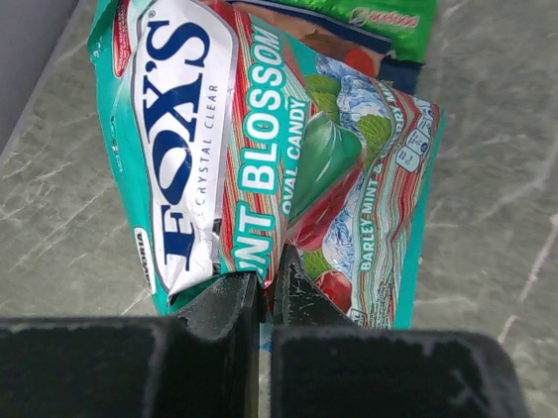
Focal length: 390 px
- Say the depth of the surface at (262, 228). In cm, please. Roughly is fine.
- 11 cm
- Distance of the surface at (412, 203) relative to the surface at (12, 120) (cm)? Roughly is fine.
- 41 cm
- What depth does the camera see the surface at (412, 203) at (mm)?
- 172 mm
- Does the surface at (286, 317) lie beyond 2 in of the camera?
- yep
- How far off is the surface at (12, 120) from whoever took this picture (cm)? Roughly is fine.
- 40 cm
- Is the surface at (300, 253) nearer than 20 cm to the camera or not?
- yep
